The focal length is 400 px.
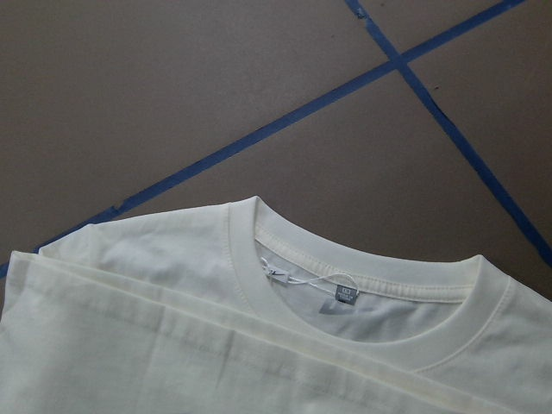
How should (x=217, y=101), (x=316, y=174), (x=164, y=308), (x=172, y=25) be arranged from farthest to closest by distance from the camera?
(x=172, y=25) > (x=217, y=101) > (x=316, y=174) > (x=164, y=308)

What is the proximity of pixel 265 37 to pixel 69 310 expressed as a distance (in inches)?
10.91

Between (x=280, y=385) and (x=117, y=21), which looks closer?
(x=280, y=385)

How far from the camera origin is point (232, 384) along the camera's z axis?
0.271m

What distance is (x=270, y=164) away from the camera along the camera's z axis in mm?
319

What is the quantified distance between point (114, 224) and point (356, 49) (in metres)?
0.248

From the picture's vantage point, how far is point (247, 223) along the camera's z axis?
0.301 metres

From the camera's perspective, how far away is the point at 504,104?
31.8 cm

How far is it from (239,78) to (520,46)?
9.40 inches

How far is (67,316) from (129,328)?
1.94 inches

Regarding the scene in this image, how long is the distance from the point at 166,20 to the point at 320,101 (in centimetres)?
17.0

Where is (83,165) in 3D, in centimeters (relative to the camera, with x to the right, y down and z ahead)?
(-16.2, -3.4, 33.2)

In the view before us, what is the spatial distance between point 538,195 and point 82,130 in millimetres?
368

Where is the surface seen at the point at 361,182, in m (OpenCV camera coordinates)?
(0.065, -0.018, 0.308)

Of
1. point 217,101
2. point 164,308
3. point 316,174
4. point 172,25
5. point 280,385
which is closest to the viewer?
point 280,385

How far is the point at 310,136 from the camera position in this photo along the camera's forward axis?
1.063ft

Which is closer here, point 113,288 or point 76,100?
point 113,288

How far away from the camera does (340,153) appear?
317mm

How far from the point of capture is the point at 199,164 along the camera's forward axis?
323mm

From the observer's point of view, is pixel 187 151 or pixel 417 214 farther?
pixel 187 151

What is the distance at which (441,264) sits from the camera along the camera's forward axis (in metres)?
0.283

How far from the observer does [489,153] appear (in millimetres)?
306

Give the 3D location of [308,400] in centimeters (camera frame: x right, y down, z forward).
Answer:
(2.1, 12.9, 26.5)
